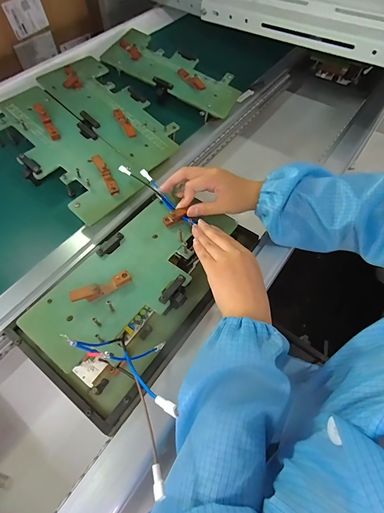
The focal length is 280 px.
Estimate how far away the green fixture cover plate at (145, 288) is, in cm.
38.0
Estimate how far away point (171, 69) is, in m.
0.60
